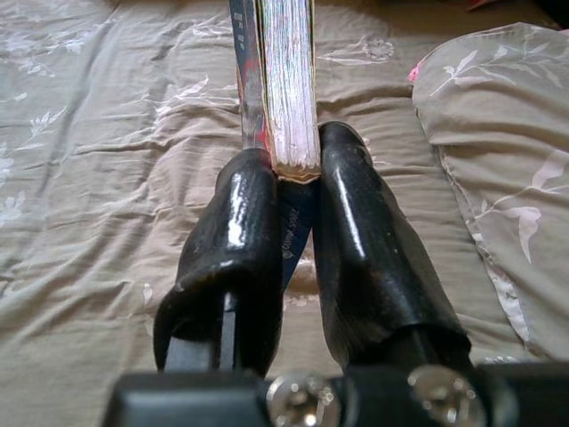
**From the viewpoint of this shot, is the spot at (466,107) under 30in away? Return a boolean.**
true

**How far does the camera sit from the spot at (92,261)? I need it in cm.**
42.2cm

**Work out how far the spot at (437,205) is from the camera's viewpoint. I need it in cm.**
46.5cm

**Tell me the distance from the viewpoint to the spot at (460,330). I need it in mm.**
72mm

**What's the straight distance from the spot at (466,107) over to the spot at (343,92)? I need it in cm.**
21.2cm

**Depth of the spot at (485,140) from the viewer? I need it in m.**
0.415m

